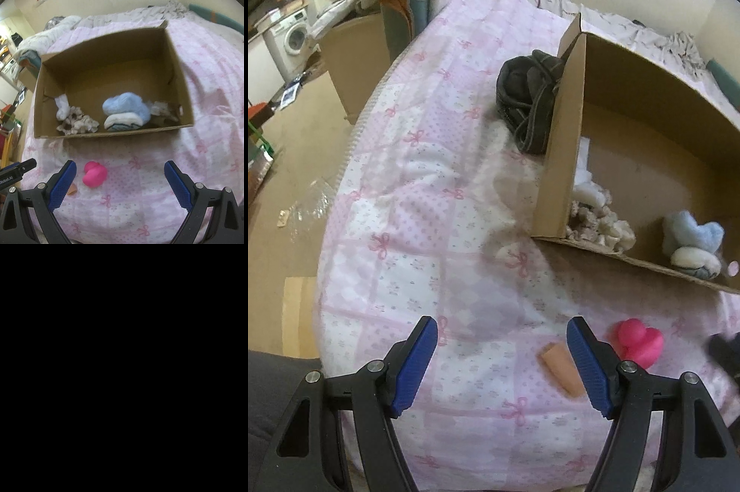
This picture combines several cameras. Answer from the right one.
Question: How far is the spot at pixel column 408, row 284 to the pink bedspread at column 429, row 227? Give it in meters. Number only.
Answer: 0.051

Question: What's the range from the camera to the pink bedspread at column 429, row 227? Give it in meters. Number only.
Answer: 0.192

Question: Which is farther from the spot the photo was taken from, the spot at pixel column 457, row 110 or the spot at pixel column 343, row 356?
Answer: spot at pixel column 457, row 110

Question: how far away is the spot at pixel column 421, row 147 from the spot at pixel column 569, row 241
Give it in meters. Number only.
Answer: 0.180

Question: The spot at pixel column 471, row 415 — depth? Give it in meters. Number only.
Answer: 0.137

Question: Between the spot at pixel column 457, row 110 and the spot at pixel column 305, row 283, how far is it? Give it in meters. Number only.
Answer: 0.583

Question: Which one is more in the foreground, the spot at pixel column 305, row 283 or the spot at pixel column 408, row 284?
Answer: spot at pixel column 408, row 284

